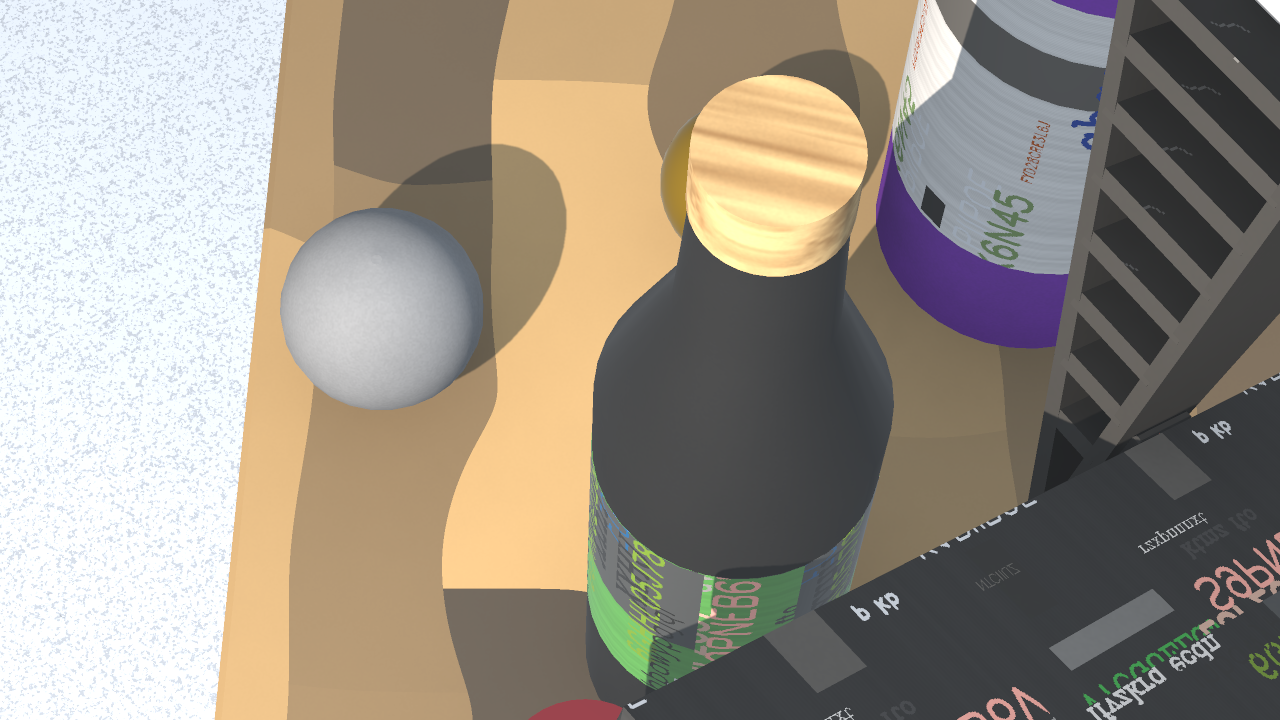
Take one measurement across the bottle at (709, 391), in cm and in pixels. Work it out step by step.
Physical size ≈ 5.9 cm
Opposite edges: (593, 388), (893, 397)
Size in pixels = sqrt((893 - 593)^2 + (397 - 388)^2) = 300 px
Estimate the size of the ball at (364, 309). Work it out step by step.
Physical size ≈ 4.9 cm
Opposite edges: (280, 309), (482, 309)
Size in pixels = 482 - 280 = 202 px
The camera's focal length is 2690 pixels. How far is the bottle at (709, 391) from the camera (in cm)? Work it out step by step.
Distance from the camera = focal length * physical size / size in pixels = 2690 * 5.9 / 300 = 52.9 cm
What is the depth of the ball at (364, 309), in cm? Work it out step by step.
Distance from the camera = focal length * physical size / size in pixels = 2690 * 4.9 / 202 = 65.3 cm
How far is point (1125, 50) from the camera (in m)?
0.318
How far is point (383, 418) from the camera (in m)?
0.684
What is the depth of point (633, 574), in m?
0.562
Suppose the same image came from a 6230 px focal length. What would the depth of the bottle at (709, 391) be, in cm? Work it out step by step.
Distance from the camera = focal length * physical size / size in pixels = 6230 * 5.9 / 300 = 122.5 cm
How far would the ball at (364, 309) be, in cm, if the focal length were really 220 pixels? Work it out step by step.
Distance from the camera = focal length * physical size / size in pixels = 220 * 4.9 / 202 = 5.3 cm
